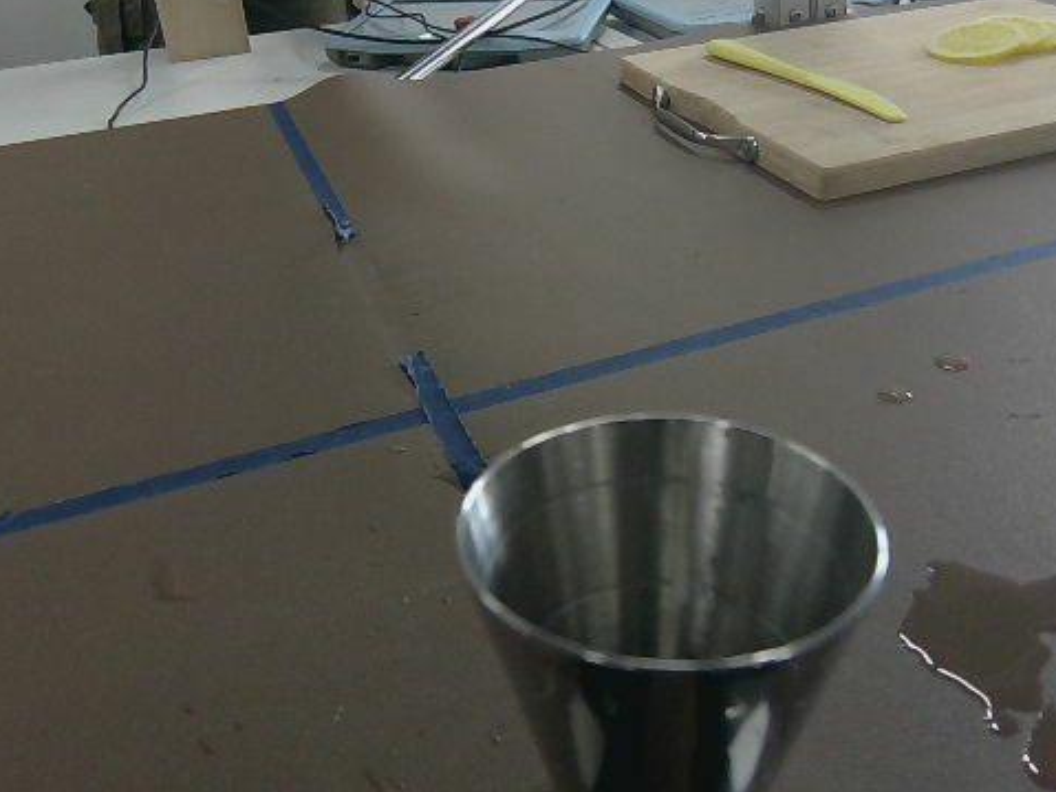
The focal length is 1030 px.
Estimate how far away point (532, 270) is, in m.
0.443
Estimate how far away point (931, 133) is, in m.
0.517
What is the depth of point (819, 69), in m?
0.625
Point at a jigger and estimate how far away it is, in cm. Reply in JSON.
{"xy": [673, 570], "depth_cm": 19.3}
